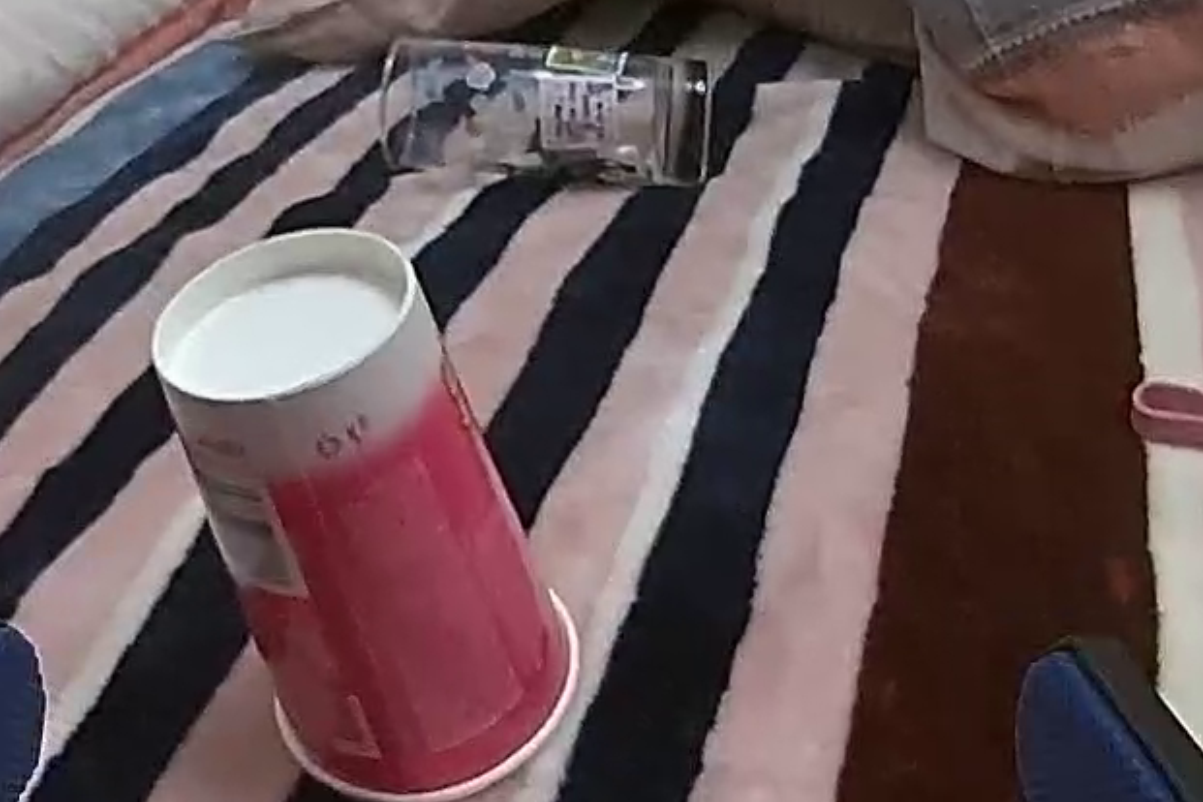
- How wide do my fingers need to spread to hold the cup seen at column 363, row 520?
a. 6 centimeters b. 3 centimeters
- a
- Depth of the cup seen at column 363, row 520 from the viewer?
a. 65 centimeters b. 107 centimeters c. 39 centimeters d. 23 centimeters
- d
